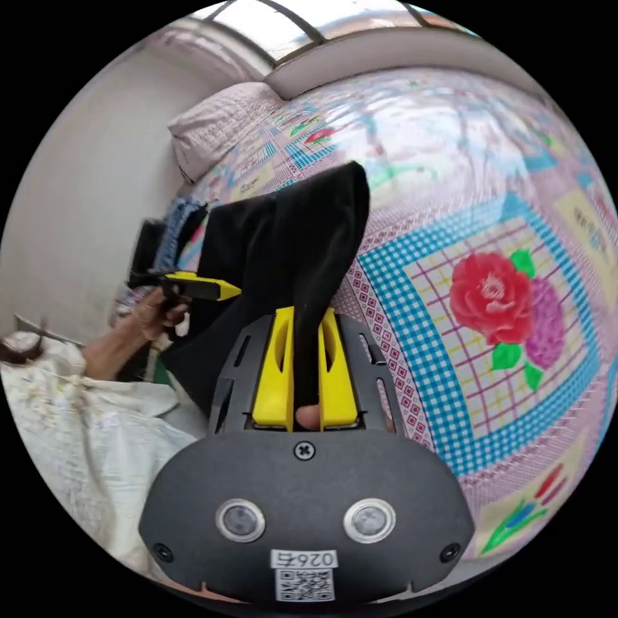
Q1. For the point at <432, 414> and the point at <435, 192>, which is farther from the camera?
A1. the point at <435, 192>

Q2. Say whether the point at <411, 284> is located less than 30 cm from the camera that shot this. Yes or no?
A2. yes

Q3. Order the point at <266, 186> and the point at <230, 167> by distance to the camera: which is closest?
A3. the point at <266, 186>

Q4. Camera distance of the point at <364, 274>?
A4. 21.0 cm

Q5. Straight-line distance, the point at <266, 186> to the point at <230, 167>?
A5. 63.5 cm

